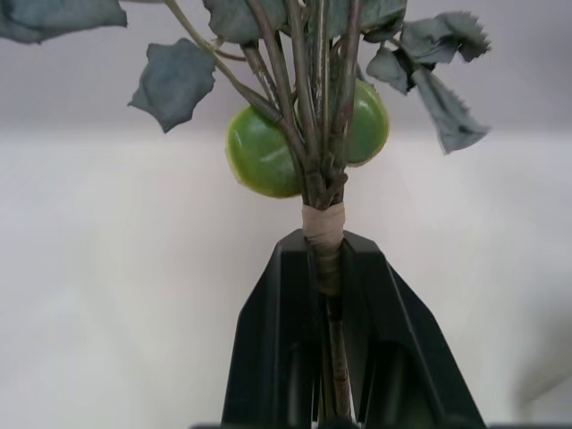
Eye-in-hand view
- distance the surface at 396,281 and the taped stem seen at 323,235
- 0.9 in.
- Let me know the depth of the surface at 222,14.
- 3.1 in.
